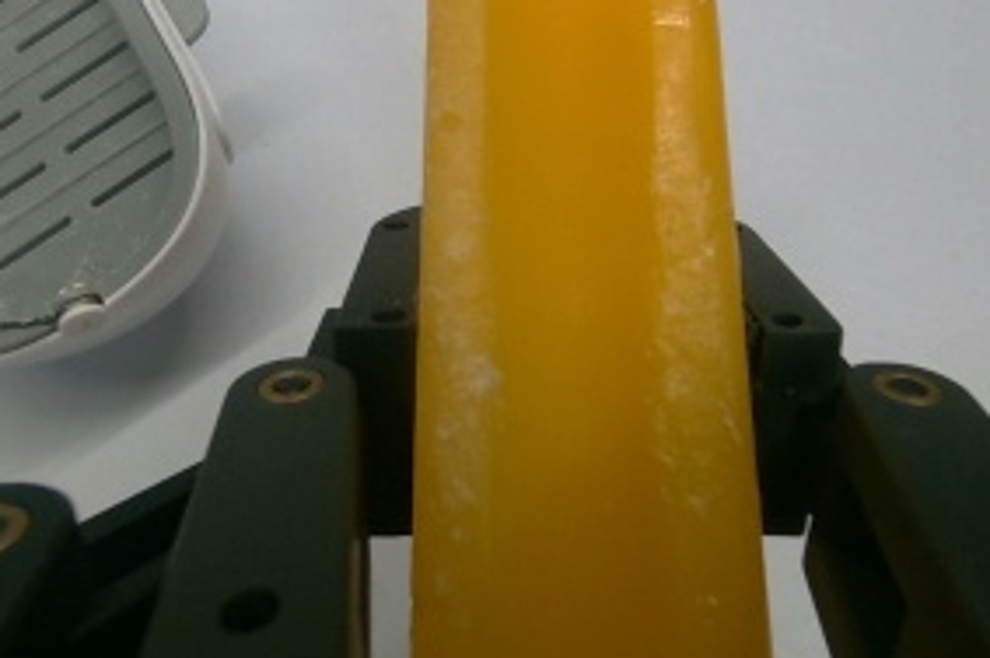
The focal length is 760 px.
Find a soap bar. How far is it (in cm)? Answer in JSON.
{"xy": [585, 495], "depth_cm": 7.1}
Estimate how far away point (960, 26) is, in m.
0.260
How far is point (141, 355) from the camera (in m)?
0.203
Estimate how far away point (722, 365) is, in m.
0.074
